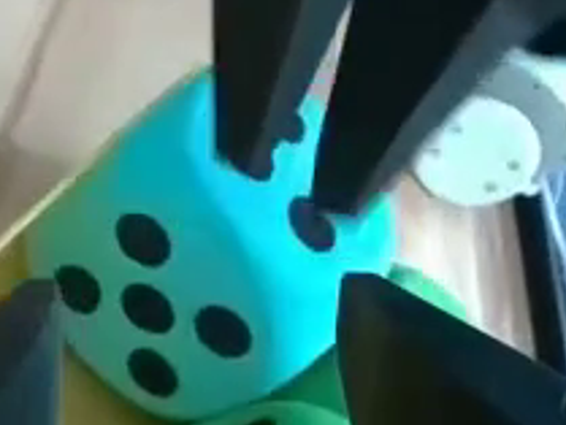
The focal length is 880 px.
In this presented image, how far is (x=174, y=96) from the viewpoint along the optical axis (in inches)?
9.78

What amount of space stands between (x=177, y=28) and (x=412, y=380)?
1.133ft

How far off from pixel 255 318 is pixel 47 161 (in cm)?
11.5

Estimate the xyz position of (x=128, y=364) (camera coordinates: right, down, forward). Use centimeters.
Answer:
(-4.6, 4.5, 26.3)

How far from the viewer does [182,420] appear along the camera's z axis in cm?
26.9

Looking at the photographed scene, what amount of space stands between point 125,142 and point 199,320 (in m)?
0.05

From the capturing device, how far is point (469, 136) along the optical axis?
511mm

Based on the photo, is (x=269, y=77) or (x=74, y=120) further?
(x=74, y=120)

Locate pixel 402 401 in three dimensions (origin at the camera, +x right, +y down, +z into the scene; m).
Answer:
(0.011, 0.019, 0.092)

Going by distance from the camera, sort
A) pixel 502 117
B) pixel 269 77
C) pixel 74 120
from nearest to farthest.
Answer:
1. pixel 269 77
2. pixel 74 120
3. pixel 502 117

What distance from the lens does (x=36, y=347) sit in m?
0.09

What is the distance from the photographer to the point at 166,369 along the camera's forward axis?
25.8cm

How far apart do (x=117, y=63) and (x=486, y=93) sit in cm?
23.6

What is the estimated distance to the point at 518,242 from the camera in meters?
0.61

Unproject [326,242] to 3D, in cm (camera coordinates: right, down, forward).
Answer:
(1.1, 0.8, 24.9)

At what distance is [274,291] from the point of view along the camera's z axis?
0.23 meters

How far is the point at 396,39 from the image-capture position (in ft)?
0.64

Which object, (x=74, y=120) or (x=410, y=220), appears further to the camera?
(x=410, y=220)

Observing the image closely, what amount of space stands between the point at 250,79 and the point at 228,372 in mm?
110

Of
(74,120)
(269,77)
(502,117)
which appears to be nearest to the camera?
(269,77)

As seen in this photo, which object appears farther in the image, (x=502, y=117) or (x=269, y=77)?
(x=502, y=117)

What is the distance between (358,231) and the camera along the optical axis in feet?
0.86
